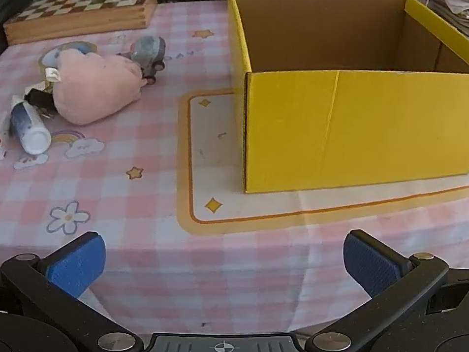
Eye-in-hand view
Query: Give me the width of the pink plush toy, please.
Result: 3 inches
Query: Quick one: depth of the box at x=373, y=91?
a) 10 inches
b) 5 inches
Result: a) 10 inches
Query: How far does the camera sit from the pink plush toy?
a) 14 inches
b) 27 inches
c) 50 inches
d) 8 inches
Result: a) 14 inches
